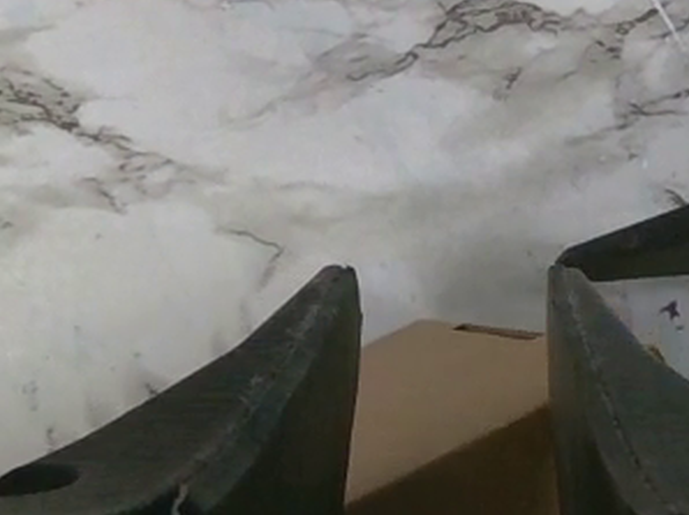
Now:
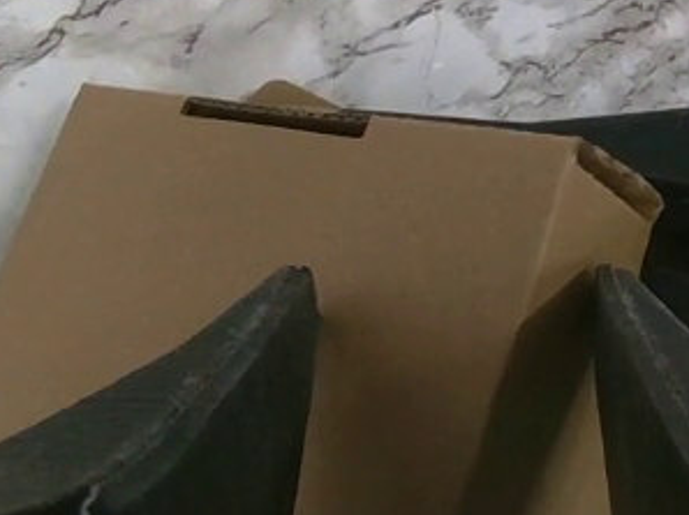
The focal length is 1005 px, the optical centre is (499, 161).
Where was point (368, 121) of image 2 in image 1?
moved
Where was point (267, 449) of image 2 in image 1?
on the gripper
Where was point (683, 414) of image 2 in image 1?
on the gripper
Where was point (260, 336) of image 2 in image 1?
on the gripper
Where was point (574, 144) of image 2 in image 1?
moved
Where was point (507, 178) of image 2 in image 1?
moved
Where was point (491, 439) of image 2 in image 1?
moved
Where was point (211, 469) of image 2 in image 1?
on the gripper
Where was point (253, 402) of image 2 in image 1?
on the gripper
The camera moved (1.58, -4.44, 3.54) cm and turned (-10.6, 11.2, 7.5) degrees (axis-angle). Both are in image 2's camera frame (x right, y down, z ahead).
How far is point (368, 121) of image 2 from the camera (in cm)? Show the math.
Match in image 1: it moved, so can't triangulate
Depth ≈ 15.9 cm
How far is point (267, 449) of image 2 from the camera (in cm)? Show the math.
Match in image 1: it moves with the camera, so can't triangulate
Depth ≈ 11.3 cm
